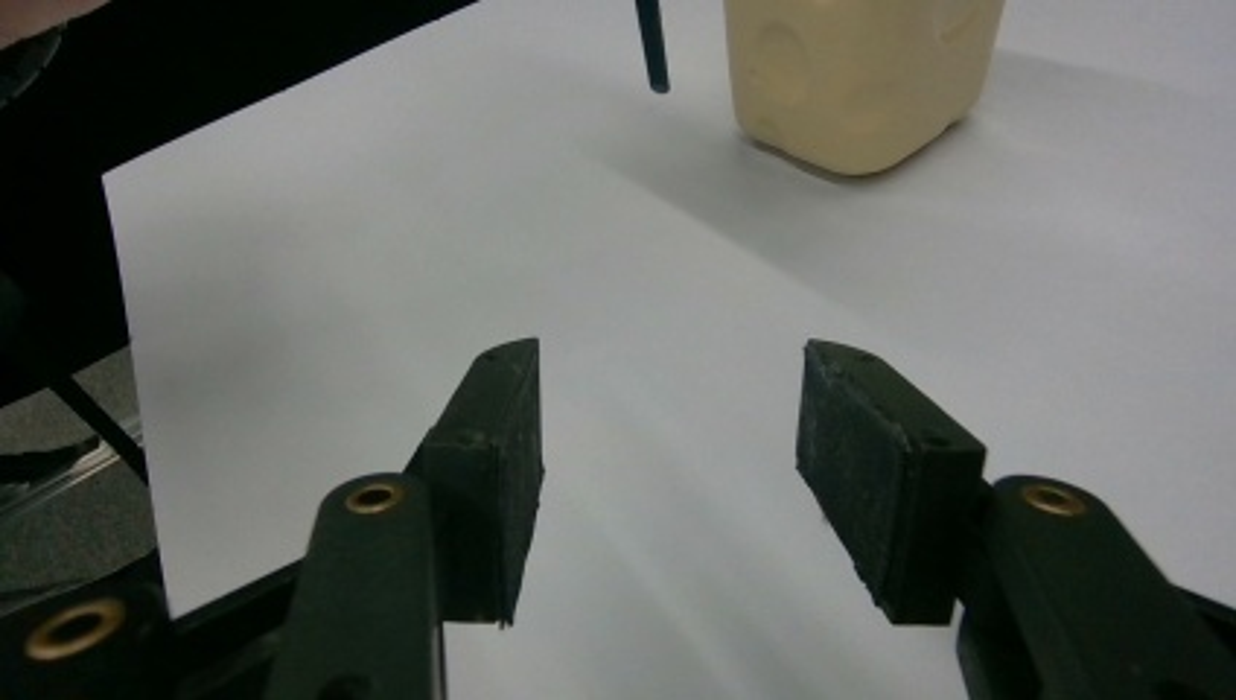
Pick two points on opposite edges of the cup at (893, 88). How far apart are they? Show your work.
Real span ≈ 9.4 cm
Edges: (733, 88), (980, 88)
Apparent span = 980 - 733 = 247 px
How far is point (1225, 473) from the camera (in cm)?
14.9
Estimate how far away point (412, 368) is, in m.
0.23
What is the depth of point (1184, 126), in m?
0.23
